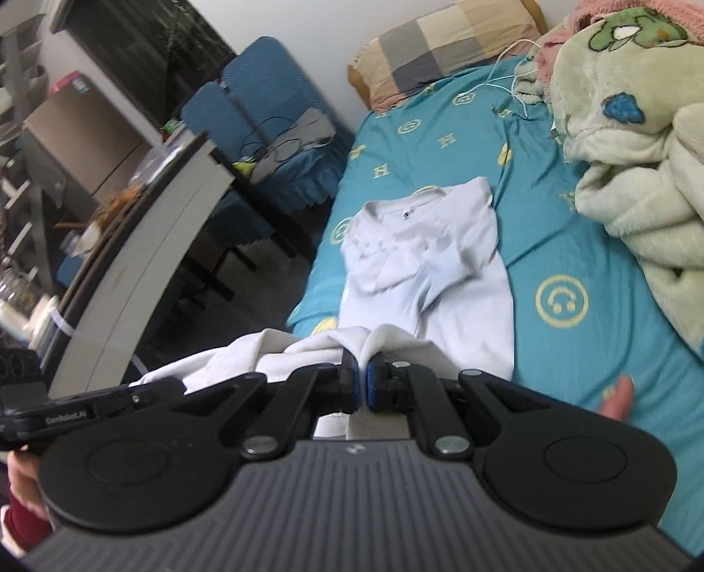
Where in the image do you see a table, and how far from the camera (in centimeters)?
[144, 246], 72.1 centimeters

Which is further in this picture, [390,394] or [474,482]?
[390,394]

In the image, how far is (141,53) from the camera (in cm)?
132.9

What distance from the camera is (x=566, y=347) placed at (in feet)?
1.09

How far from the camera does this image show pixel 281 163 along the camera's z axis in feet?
4.22

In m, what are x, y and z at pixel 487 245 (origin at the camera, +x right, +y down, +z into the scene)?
(0.196, -0.042, 0.469)

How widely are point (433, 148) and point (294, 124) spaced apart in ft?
3.22

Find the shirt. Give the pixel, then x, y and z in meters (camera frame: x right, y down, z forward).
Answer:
(439,281), at (0.115, 0.012, 0.452)

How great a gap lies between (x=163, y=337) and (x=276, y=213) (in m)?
1.33

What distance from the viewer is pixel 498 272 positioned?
432 mm

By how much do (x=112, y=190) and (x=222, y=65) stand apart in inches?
38.94

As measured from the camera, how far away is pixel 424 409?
0.07 meters

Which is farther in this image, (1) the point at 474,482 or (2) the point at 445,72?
(2) the point at 445,72

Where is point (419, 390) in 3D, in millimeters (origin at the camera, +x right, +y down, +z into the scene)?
(16, 31, 80)

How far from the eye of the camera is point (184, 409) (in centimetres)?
6.8

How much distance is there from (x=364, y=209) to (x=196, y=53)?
1.58 metres

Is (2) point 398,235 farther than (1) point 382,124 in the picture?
No

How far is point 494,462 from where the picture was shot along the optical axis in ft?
0.16

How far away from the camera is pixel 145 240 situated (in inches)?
28.45
